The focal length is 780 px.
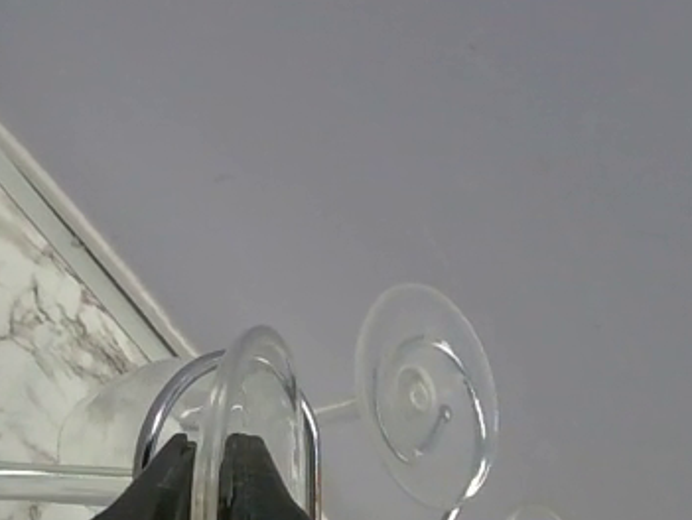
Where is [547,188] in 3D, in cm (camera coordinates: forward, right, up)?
(45.5, 11.0, 3.9)

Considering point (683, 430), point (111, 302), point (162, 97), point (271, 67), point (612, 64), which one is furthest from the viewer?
point (111, 302)

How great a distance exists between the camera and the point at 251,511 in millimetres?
98

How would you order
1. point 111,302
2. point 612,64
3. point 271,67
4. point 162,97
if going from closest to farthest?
point 612,64
point 271,67
point 162,97
point 111,302

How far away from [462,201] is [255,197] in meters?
0.14

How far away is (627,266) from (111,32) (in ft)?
1.10

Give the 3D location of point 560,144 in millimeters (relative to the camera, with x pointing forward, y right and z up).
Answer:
(437, 112, 60)

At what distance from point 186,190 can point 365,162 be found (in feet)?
0.44

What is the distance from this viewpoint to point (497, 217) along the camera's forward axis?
47.6 cm

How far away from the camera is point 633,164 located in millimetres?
431

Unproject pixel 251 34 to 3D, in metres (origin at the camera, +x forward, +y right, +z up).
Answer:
(0.451, -0.055, 0.126)

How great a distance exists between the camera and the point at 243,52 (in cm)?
45.9

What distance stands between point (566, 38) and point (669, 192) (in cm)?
10.0

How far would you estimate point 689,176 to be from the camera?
0.43 m

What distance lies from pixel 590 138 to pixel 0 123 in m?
0.39

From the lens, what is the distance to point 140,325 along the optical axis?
1.943 feet

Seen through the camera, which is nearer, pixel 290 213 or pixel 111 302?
pixel 290 213

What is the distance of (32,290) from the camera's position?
517mm

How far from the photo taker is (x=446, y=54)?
425 millimetres

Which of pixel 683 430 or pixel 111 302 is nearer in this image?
pixel 683 430

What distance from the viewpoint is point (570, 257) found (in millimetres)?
477

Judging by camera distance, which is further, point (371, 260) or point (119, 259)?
point (119, 259)

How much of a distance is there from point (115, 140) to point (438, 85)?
0.23 meters
